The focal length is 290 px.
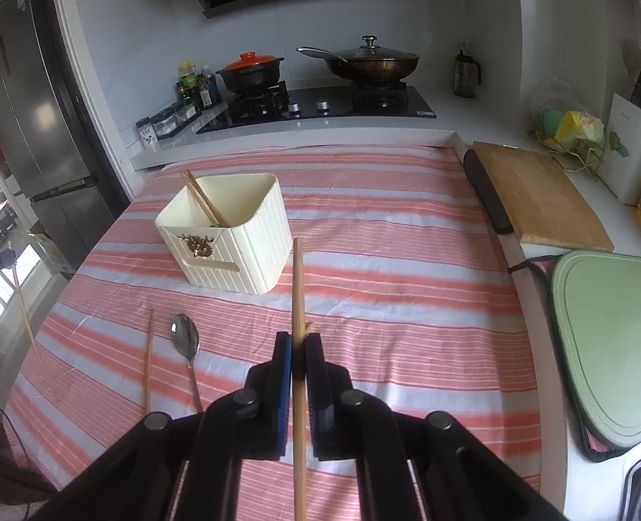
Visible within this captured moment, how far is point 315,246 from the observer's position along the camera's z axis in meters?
0.453

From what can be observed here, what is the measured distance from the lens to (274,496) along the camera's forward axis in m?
0.213

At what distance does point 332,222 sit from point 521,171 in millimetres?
388

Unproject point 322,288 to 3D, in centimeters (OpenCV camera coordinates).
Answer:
(0.2, 3.9, 39.5)

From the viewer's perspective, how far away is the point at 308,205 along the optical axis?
0.538 metres

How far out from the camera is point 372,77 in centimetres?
72.4

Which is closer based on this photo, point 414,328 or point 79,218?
point 414,328

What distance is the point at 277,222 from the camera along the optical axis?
392mm

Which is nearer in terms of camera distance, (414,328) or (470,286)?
(414,328)

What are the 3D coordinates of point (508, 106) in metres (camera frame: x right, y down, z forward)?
(0.586, -0.466, 0.644)

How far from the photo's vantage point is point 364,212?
0.497m

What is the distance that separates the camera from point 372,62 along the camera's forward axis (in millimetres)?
680

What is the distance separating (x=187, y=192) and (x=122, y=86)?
741mm

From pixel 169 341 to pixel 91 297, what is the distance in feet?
0.813

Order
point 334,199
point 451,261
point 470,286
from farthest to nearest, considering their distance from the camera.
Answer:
1. point 334,199
2. point 451,261
3. point 470,286

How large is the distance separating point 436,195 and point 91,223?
134.2 centimetres

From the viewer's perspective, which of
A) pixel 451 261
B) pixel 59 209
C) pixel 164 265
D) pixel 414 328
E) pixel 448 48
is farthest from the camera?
pixel 59 209

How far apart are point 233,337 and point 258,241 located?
5.17 inches

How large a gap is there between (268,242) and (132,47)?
3.376 feet

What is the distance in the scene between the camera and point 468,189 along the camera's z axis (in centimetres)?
53.2

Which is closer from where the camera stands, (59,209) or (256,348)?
(256,348)

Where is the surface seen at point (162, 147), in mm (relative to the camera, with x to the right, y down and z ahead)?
(-519, -381, 802)

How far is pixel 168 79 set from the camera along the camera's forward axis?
91.6 centimetres
